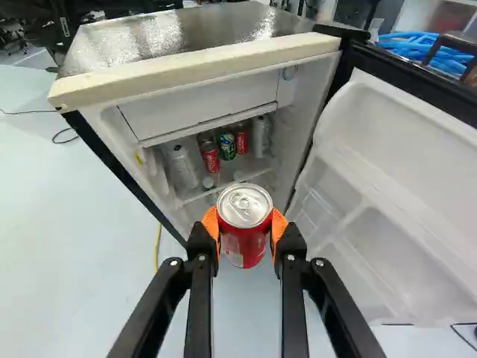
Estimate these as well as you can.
[request] Does the green can at (226, 139) appear to the left or to the right of the fridge at (368, 163) in the frame?
[reply] left
[request] In the picture, is the fridge at (368, 163) further left or further right than the red can at (244, 204)?
[reply] right
[request] To get to the red can at (244, 204), does the green can at (226, 139) need to travel up or down in the frame?
[reply] down
[request] In terms of distance from the camera, is the red can at (244, 204) closer or farther than the green can at (226, 139)?
[reply] closer
[request] compared to the fridge at (368, 163), is the red can at (244, 204) farther from or closer to the camera?
[reply] closer
